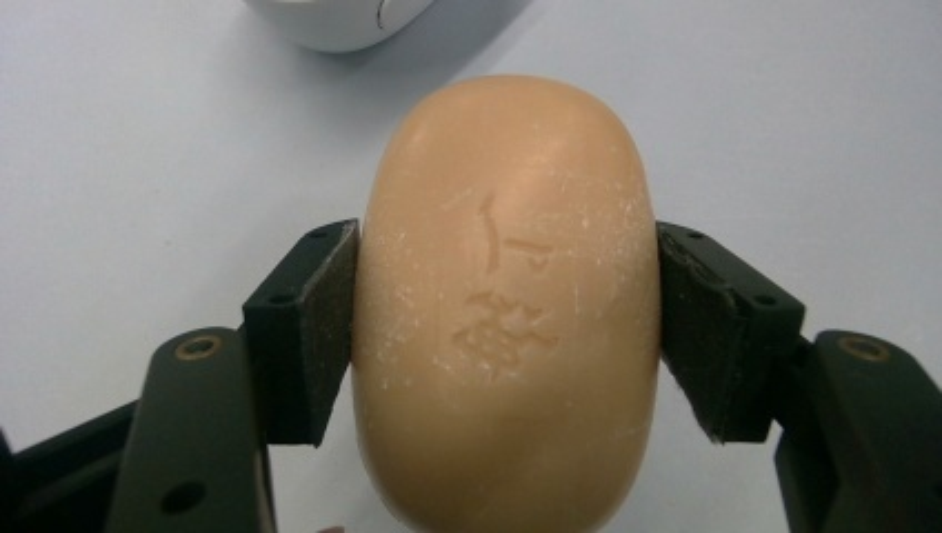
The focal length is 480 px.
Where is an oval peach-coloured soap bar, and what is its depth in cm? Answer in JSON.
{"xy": [507, 314], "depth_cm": 7.6}
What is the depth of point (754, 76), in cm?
19.7
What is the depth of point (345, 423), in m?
0.17
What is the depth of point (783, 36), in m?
0.20
